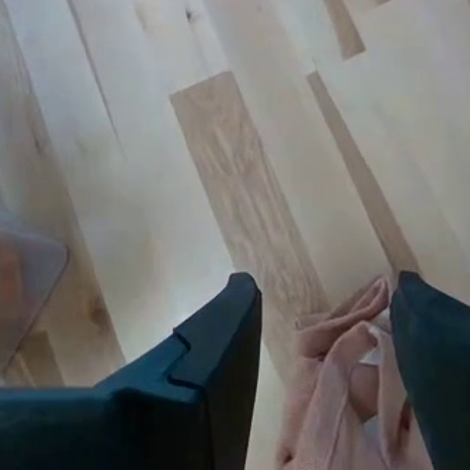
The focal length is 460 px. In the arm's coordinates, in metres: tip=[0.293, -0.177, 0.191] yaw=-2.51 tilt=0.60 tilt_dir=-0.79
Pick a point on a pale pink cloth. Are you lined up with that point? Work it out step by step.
Pale pink cloth: at (349, 333)
Where the gripper would land, going straight down: (327, 318)
Error right in the picture ~ 0.011 m
Error up in the picture ~ -0.008 m
Picture right, in the arm's axes = (cos(yaw), sin(yaw)) = (cos(-2.51), sin(-2.51)) = (-0.807, -0.590)
Picture up, in the arm's axes = (-sin(yaw), cos(yaw)) = (0.590, -0.807)
Move = error right * picture right + error up * picture up = 0.011 * (-0.807, -0.590) + (-0.008) * (0.590, -0.807) = (-0.014, 0.000) m
Goal = tip + move = (0.293, -0.177) + (-0.014, 0.000) = (0.279, -0.177) m
Length of the move = sqrt((-0.014)**2 + 0.000**2) = 0.014 m
Lined up (within 0.02 m)? 0.014 < 0.02, so yes
